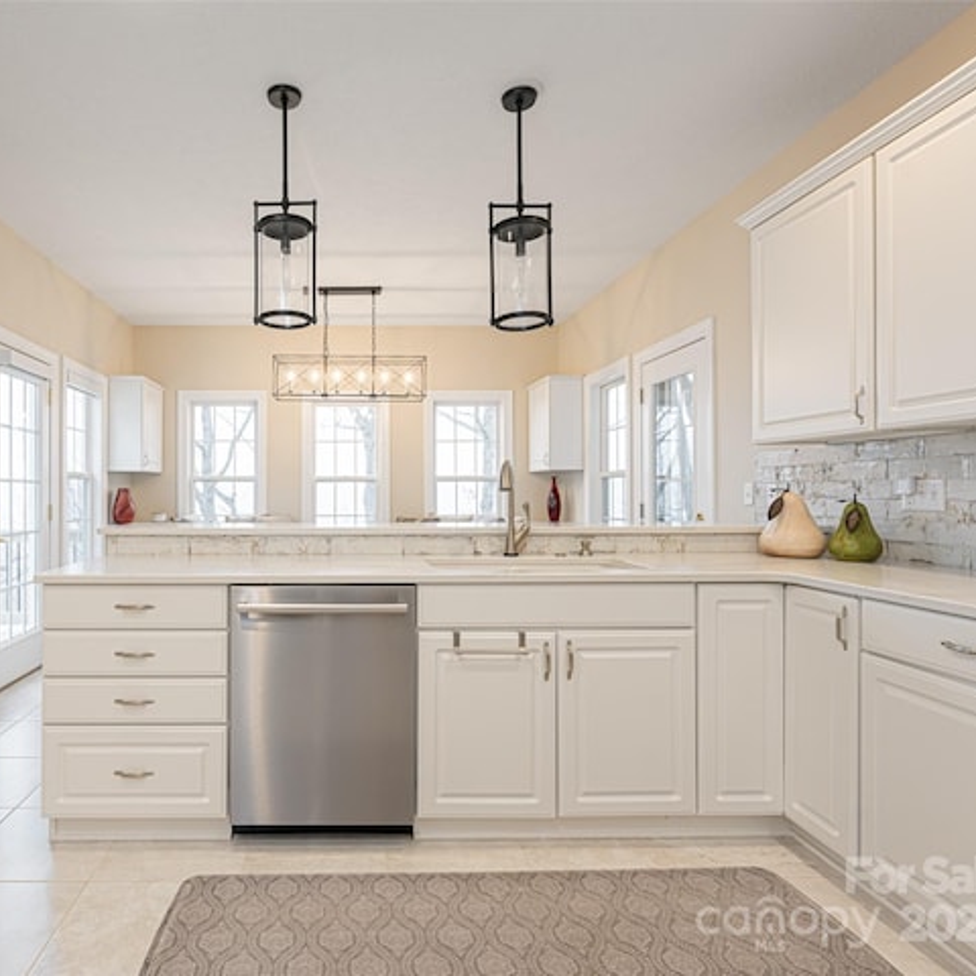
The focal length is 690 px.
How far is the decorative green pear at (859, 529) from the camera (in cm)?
245.3
